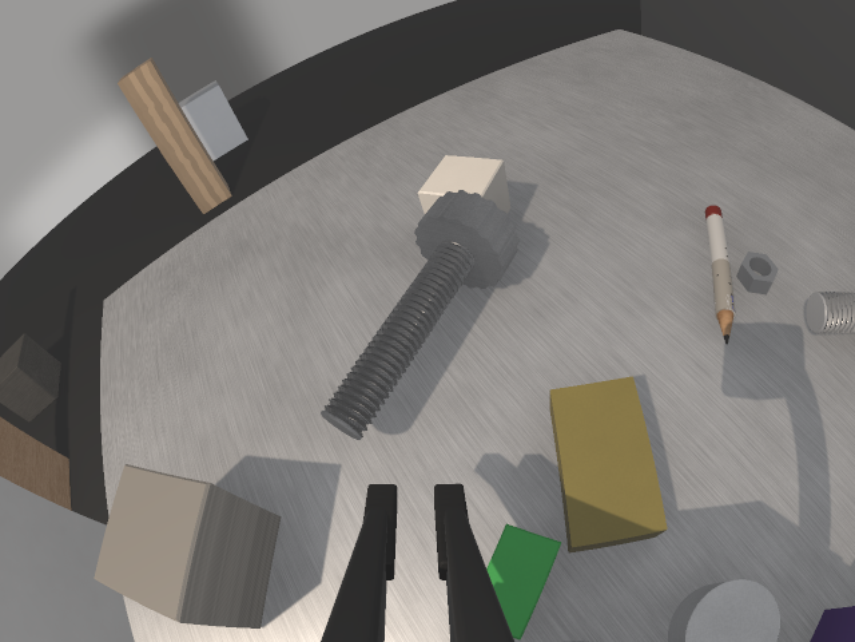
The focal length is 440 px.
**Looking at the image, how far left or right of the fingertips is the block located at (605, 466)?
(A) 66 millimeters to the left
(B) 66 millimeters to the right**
(B) 66 millimeters to the right

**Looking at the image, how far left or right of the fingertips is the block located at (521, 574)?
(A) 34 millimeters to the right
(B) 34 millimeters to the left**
(A) 34 millimeters to the right

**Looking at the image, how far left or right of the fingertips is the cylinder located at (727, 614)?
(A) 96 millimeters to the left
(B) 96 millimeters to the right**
(B) 96 millimeters to the right

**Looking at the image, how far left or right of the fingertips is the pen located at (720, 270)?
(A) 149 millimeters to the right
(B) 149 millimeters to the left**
(A) 149 millimeters to the right

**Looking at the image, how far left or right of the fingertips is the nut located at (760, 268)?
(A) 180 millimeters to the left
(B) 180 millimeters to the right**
(B) 180 millimeters to the right

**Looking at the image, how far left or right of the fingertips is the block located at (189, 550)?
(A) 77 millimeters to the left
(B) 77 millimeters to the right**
(A) 77 millimeters to the left

